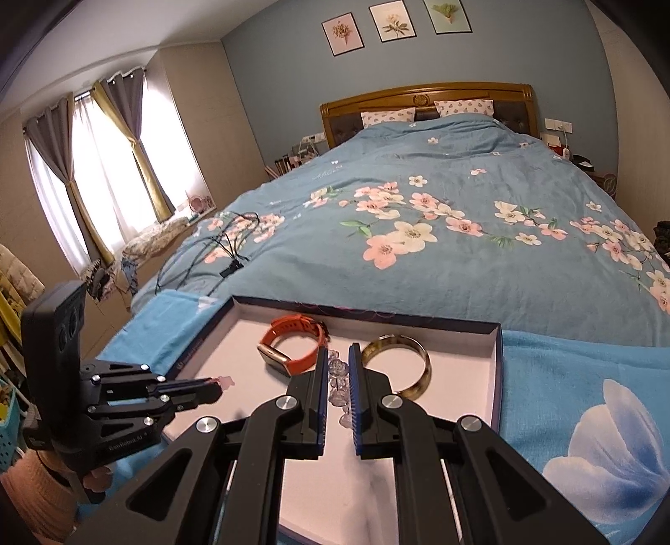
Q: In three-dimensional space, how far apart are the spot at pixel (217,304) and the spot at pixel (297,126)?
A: Around 2.48 meters.
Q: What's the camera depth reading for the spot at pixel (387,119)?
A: Around 1.60 meters.
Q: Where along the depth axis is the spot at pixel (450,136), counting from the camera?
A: Around 1.24 meters.
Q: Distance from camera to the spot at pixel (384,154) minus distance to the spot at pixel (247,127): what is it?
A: Around -1.30 meters.
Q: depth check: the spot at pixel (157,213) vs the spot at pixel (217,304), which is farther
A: The spot at pixel (157,213).
